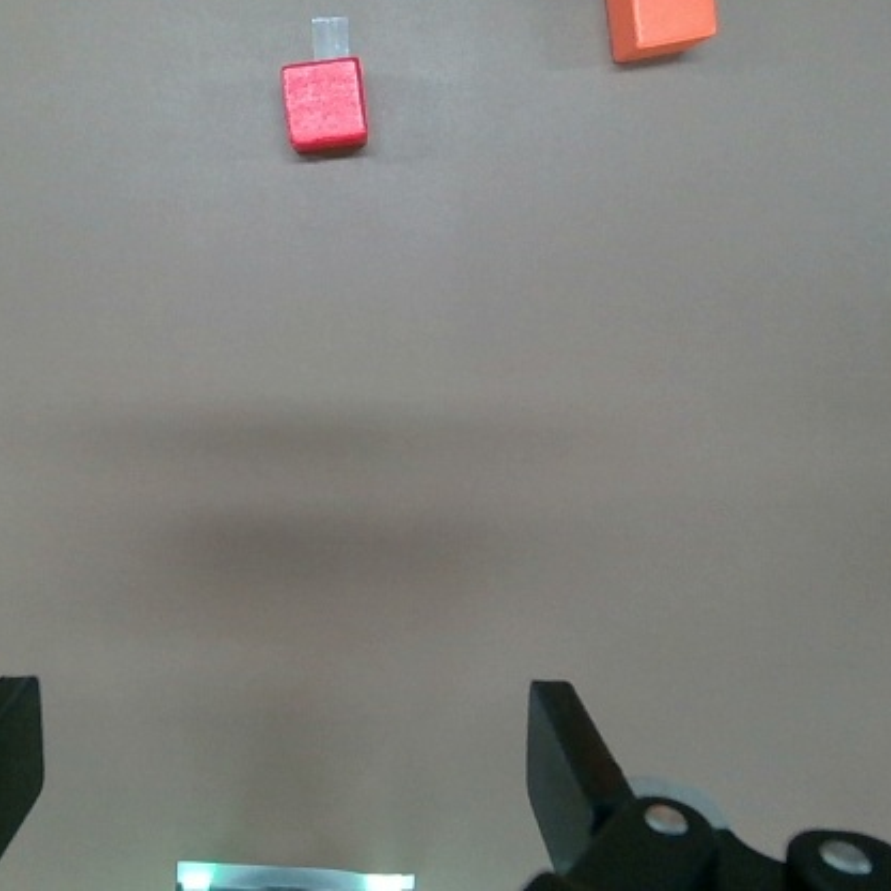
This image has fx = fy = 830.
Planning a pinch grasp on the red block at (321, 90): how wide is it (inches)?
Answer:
In reality, the red block at (321, 90) is 1.9 in wide.
